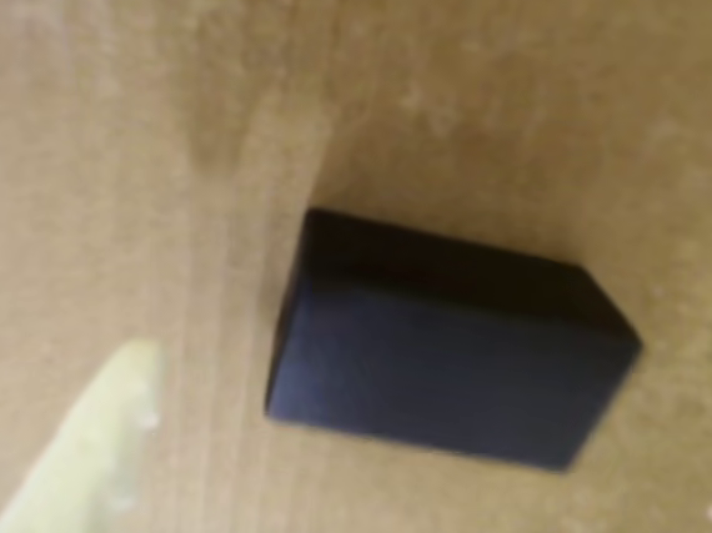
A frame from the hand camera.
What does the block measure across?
2.2 centimetres.
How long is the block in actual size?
3.5 centimetres.
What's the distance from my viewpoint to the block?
10.4 centimetres.
